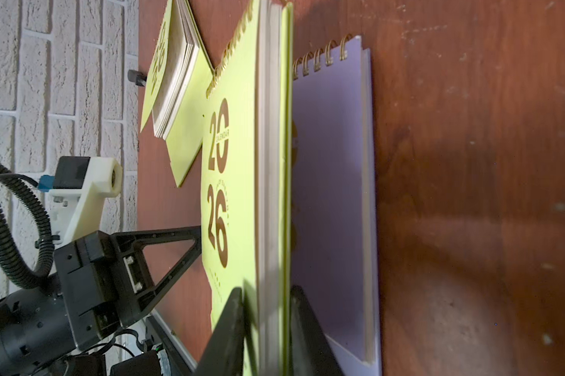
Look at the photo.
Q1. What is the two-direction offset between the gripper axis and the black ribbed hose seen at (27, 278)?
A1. left 18.1 centimetres and down 7.5 centimetres

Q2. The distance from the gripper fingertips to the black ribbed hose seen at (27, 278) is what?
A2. roughly 20.7 centimetres

